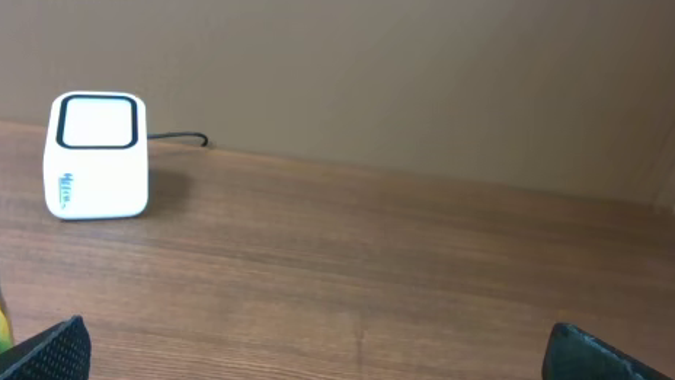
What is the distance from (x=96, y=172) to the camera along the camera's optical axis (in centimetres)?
42.2

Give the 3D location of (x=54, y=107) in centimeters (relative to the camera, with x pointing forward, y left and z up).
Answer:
(45.3, 28.2, 8.3)

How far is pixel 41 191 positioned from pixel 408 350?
0.39m

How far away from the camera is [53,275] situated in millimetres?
364

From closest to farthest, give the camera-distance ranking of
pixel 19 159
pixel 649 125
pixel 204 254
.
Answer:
pixel 204 254 < pixel 19 159 < pixel 649 125

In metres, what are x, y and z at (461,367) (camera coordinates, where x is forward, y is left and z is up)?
(0.355, -0.091, -0.130)

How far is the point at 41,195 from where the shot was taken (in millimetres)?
458

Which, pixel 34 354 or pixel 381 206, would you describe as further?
pixel 381 206

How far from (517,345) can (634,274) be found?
22.2 cm

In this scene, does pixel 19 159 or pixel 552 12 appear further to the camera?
pixel 552 12

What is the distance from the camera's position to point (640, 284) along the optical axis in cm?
50.3

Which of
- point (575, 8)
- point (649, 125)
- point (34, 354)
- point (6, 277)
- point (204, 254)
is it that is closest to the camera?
point (34, 354)

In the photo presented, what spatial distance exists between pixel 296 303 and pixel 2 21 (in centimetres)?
50.1

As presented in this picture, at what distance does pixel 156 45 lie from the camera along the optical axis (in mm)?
566

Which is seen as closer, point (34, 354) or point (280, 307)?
point (34, 354)

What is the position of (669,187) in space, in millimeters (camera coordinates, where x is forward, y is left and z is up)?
(689, -473, 5)

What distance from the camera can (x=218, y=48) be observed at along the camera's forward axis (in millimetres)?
571

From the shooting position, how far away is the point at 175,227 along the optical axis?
452 mm

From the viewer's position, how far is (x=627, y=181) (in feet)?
2.24

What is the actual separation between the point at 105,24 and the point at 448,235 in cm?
47.5

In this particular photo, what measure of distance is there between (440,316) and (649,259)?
31.2 cm

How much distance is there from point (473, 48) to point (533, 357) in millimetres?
369

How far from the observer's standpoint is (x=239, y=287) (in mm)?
390
